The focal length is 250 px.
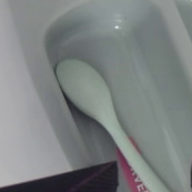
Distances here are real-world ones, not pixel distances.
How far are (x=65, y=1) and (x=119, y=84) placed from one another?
0.057 meters

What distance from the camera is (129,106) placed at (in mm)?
143

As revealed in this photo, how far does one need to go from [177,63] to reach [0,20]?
105 mm

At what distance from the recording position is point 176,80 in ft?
0.395

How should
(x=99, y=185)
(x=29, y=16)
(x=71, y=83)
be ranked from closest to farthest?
(x=99, y=185) → (x=29, y=16) → (x=71, y=83)

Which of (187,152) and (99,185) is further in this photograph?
(187,152)

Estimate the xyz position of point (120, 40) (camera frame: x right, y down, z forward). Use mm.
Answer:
(14, -32, 145)

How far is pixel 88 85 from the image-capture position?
13.2 centimetres

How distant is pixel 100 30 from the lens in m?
0.140

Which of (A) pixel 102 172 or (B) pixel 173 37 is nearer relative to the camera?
(A) pixel 102 172

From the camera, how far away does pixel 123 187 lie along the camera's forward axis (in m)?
0.140

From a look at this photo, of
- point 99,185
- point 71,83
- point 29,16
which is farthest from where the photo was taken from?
point 71,83

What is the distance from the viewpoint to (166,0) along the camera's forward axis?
114 mm

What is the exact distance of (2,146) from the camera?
135 millimetres

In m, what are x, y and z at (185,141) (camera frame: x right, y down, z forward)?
(0.049, 0.025, 0.131)

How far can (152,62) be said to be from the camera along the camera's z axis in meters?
0.130

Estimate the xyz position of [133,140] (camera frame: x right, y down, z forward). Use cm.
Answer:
(2.1, 2.6, 14.3)

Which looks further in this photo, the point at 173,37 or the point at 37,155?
the point at 37,155

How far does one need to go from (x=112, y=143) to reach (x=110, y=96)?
0.027 m

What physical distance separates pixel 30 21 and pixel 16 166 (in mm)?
79

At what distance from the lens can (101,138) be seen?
0.454 ft

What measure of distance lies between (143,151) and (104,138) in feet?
0.082

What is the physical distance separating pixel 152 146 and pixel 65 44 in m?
0.076
